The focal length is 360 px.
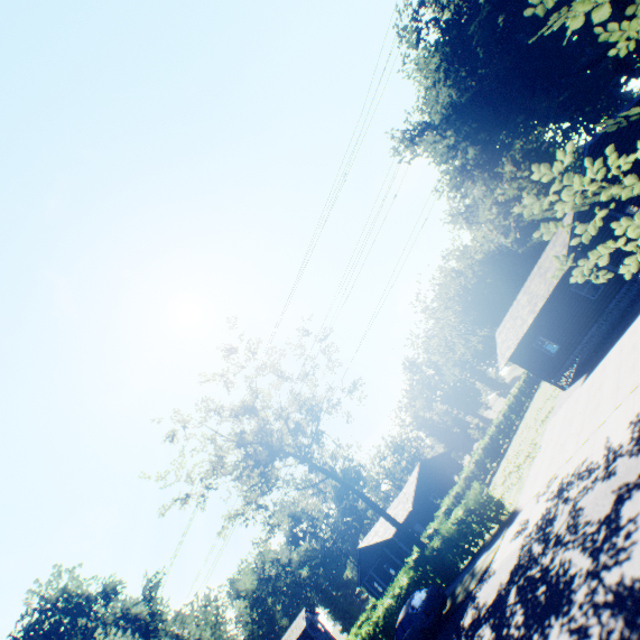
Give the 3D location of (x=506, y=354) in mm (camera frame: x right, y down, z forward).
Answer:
(14830, 2792, 27970)

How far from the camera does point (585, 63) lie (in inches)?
1492

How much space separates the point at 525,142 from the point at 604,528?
152 ft

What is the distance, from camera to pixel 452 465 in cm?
4507

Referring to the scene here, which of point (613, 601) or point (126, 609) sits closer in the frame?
point (613, 601)

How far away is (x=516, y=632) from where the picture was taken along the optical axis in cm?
935

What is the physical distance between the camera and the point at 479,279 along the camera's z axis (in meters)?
53.8

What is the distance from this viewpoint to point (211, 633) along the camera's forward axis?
1355 inches

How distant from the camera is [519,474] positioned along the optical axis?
71.4 ft

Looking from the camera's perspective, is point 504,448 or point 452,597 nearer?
point 452,597

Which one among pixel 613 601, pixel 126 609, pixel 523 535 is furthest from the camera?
pixel 126 609

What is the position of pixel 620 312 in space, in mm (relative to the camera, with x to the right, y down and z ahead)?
(19957, -501, 23102)

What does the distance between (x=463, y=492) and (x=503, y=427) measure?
12896 millimetres

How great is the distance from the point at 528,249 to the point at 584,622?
55.3m

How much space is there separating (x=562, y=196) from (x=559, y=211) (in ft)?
0.22

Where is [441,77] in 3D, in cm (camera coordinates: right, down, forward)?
(1384, -2755, 4090)

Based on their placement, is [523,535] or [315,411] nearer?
[523,535]

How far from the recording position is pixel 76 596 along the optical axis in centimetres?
3544

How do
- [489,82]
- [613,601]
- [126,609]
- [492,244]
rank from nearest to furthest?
1. [613,601]
2. [126,609]
3. [489,82]
4. [492,244]

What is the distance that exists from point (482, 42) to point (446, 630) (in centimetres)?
4714

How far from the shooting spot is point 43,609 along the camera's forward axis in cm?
3418

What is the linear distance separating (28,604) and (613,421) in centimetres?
4988

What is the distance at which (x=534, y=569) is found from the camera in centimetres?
1082
